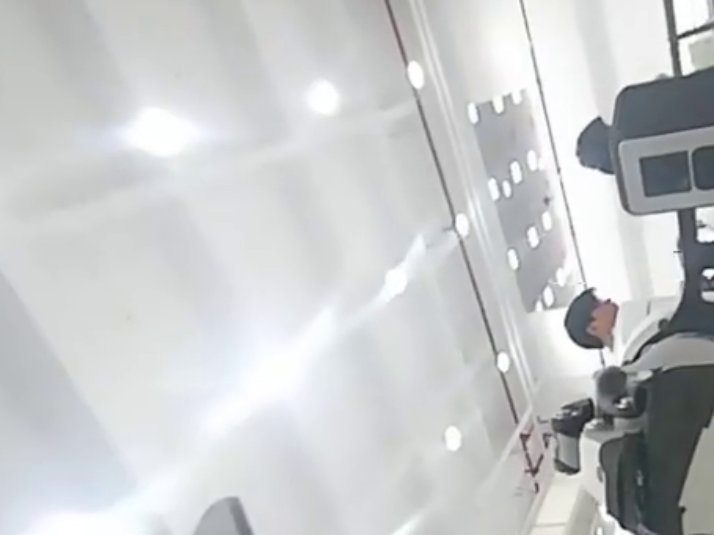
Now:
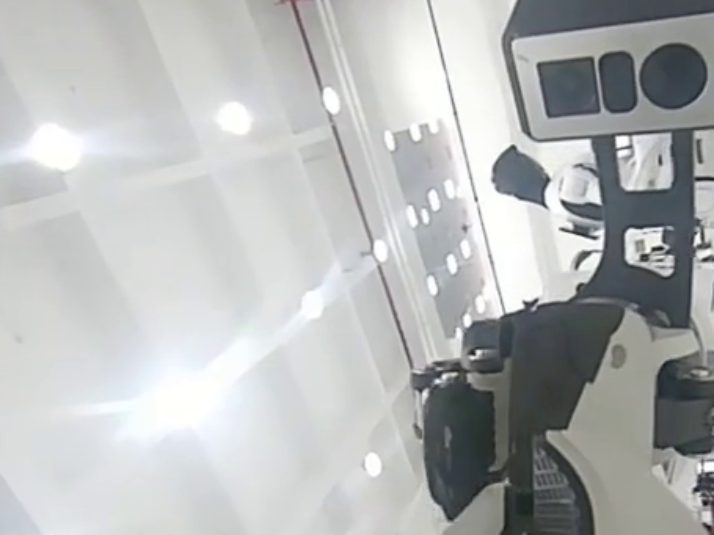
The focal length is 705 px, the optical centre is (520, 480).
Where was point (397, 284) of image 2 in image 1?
[478, 258]
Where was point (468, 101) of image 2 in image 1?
[552, 71]
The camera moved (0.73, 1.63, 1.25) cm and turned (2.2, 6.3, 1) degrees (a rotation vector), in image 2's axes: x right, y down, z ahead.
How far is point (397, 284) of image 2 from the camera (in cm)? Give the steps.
Same point in image 1: (478, 258)
Lens distortion: small
With the camera's turn undone = (478, 258) rotated by (-2.2, -6.3, -1) degrees = (397, 286)
Shift in y = 286 - 284 = 2 px, too small to triangulate
Depth by eye ≈ 643.1 cm
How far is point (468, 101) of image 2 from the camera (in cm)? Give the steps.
Same point in image 1: (552, 71)
Lens distortion: small
With the camera's turn undone = (552, 71) rotated by (-2.2, -6.3, -1) degrees = (468, 106)
Shift in y = 106 - 101 = 5 px, too small to triangulate
Depth by eye ≈ 642.0 cm
